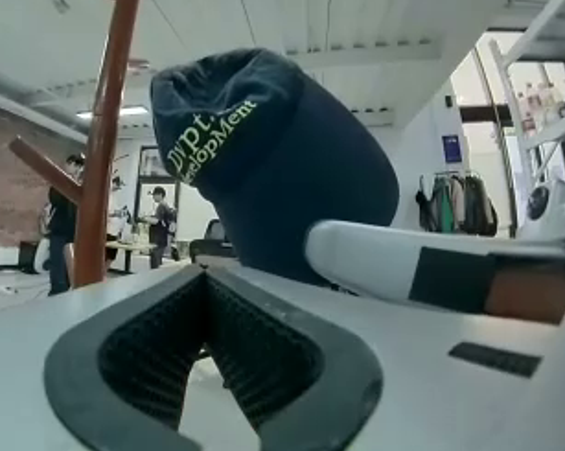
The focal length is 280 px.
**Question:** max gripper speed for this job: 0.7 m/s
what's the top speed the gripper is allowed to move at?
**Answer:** 0.7 m/s

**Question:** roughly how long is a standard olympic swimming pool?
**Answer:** 50 metres

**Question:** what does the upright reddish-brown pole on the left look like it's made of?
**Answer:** it looks like it's made of wood.

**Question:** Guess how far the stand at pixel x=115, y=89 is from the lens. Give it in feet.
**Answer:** 0.7

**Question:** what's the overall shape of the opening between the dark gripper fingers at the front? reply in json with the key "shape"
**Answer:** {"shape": "upside-down v"}

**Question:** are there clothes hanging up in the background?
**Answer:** yes, several clothes are hanging on a rack at the back right.

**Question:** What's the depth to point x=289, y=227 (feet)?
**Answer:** 0.5

